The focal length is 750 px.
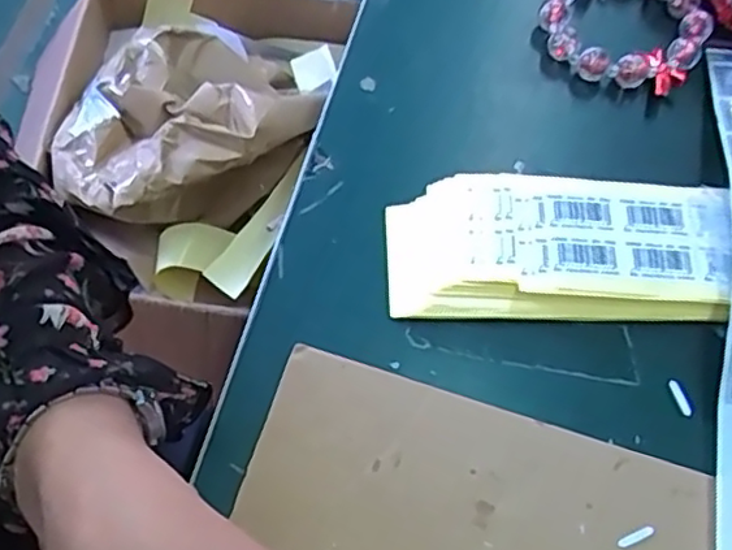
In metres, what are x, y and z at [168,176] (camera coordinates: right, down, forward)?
(-0.202, -0.100, 0.766)

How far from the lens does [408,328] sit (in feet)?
1.061

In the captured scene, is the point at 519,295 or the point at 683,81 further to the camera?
the point at 683,81

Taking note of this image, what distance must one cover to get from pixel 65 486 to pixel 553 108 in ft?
0.954

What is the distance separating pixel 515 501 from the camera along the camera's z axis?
29.3 cm

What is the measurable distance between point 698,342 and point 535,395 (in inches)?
3.16

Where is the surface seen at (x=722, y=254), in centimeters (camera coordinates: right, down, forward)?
(15.3, -0.8, 33.5)

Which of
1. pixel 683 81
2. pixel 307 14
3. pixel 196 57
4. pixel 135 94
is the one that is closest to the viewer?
pixel 683 81

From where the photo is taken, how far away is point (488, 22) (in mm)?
412

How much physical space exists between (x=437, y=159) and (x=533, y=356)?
0.339ft

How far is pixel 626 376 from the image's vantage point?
1.055 feet

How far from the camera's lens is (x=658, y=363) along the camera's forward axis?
0.326 metres

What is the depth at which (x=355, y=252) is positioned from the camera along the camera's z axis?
13.38 inches

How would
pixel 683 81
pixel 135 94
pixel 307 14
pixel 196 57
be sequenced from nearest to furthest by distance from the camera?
pixel 683 81
pixel 135 94
pixel 196 57
pixel 307 14

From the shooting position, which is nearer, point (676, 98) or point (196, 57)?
point (676, 98)

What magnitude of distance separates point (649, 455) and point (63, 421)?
8.86 inches

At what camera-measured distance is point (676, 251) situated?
0.338m

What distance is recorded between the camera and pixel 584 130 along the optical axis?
0.372 m

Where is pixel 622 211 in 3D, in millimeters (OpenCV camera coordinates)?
(114, -28, 346)

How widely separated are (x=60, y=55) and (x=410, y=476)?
86.4 centimetres

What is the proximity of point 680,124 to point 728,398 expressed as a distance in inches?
5.76

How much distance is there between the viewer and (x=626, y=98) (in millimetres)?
395
